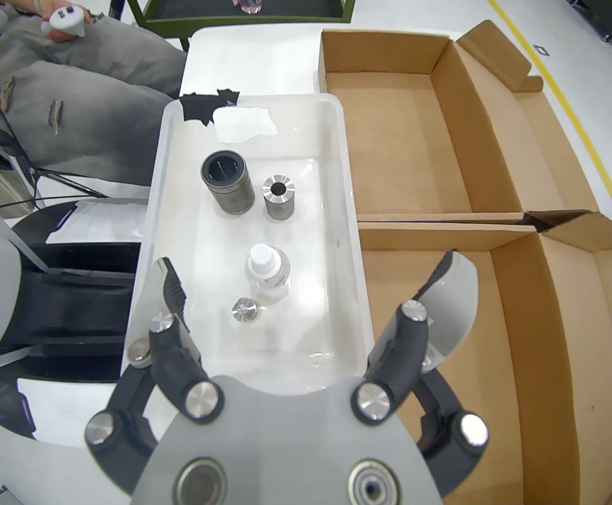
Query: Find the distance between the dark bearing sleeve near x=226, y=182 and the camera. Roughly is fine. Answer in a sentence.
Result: The dark bearing sleeve near x=226, y=182 sits 249 mm from the camera.
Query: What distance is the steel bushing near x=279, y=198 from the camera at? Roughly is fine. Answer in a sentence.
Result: In this image, the depth of the steel bushing near x=279, y=198 is roughly 265 mm.
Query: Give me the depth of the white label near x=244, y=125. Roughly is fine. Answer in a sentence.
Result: The depth of the white label near x=244, y=125 is 280 mm.
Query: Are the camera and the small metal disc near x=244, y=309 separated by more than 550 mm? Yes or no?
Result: no
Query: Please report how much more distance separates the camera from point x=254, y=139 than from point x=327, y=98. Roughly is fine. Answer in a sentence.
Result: The distance from the camera to point x=254, y=139 exceeds that to point x=327, y=98 by 53 mm.
